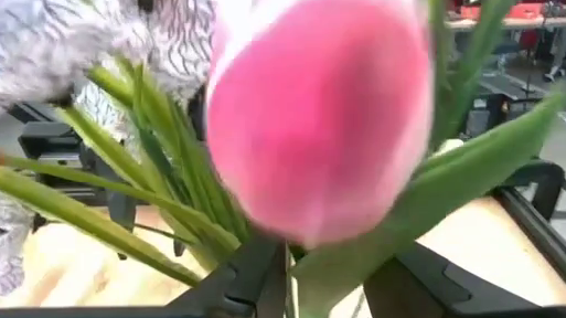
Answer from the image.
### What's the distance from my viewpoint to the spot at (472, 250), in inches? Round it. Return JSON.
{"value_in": 16}

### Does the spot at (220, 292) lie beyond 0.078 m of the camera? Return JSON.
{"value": false}

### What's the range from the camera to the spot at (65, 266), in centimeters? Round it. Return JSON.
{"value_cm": 43}

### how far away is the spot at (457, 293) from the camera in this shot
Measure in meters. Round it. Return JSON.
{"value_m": 0.06}

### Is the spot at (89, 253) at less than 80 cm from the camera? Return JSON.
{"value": true}

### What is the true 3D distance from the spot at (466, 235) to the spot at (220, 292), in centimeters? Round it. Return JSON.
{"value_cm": 45}

